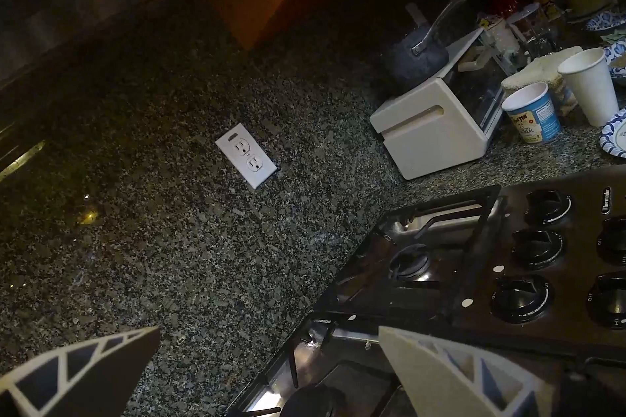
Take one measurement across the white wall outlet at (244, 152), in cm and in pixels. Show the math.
Physical span ≈ 11.2 cm
Opposite edges: (227, 132), (266, 178)
Span in the image = √((266 - 227)² + (178 - 132)²) = 60 px
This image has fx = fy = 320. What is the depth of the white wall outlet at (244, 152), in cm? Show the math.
Distance = focal length × physical span / span in the image = 320 × 11.2 / 60 = 59.7 cm
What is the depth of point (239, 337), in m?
0.57
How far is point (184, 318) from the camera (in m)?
0.53
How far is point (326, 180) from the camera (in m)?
0.68
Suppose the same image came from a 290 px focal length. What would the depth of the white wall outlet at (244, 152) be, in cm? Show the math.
Distance = focal length × physical span / span in the image = 290 × 11.2 / 60 = 54.1 cm
